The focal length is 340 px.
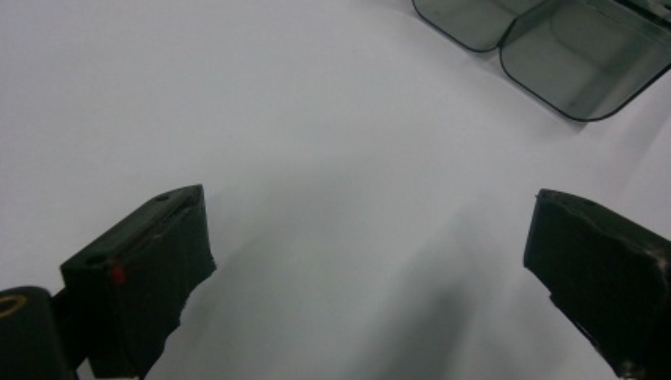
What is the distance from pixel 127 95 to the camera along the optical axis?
13.9 cm

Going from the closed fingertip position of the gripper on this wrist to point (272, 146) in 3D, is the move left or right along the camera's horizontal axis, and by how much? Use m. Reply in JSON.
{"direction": "left", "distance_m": 0.034}

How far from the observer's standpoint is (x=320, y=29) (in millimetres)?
179

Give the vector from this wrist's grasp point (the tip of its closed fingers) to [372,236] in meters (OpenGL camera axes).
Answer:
(0.003, -0.009, -0.008)

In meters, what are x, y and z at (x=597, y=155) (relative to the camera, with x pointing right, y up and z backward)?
(0.122, 0.016, -0.158)

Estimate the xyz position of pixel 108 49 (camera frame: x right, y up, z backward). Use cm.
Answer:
(-10.1, 6.2, -15.1)

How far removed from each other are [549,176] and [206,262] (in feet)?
0.464

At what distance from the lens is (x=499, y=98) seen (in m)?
0.169

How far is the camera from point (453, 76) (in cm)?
17.3

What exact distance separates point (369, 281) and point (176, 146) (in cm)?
8.7

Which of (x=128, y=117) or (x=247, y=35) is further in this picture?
(x=247, y=35)

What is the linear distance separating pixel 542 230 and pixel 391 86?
0.331ft

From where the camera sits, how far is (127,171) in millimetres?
121

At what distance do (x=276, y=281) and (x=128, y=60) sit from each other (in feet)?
0.389

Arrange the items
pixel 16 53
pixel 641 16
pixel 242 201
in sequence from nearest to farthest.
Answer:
pixel 242 201, pixel 16 53, pixel 641 16

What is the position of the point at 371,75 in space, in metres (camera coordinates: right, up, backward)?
(0.017, 0.055, -0.165)

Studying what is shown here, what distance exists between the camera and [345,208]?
0.413ft

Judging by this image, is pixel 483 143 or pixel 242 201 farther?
pixel 483 143

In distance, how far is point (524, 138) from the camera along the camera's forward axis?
158 millimetres

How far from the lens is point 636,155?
0.162 m

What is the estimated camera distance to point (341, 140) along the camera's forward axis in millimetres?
142

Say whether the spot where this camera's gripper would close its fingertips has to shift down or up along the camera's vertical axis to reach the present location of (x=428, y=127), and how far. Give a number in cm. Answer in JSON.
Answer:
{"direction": "up", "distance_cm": 3.5}

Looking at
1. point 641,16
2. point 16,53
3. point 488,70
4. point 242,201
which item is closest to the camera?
point 242,201

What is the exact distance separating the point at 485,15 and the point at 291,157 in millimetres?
156

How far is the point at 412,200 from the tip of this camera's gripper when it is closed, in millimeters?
27
